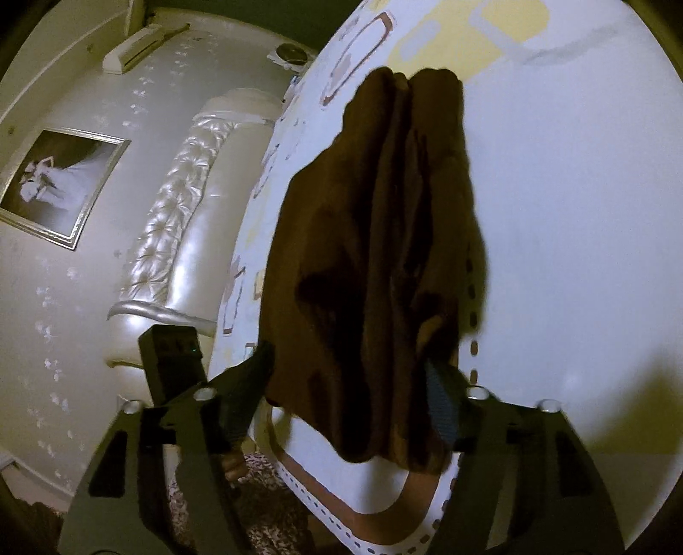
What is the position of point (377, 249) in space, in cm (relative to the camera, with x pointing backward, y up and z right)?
(-10.0, 1.0, 1.3)

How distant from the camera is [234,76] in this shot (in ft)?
5.006

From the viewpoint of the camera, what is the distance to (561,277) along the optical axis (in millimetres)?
68

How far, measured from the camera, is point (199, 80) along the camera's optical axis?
4.650 feet

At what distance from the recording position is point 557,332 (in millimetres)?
65

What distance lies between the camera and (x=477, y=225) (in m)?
0.105

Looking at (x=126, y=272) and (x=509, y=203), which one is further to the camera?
(x=126, y=272)

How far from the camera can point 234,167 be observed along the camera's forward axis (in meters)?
1.198

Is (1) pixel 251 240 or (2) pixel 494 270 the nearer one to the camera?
(2) pixel 494 270

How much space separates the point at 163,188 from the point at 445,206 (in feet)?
4.868

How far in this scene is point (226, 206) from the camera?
1135 mm

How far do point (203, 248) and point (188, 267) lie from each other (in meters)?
0.111

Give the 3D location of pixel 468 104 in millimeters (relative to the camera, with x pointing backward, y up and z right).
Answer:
(-121, 104, 76)

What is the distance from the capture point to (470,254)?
0.106m

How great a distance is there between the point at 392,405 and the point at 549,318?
67 millimetres

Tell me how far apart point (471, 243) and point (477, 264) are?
0.036 ft

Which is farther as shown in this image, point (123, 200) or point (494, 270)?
point (123, 200)

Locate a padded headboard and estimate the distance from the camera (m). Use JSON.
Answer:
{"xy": [179, 222], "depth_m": 1.066}
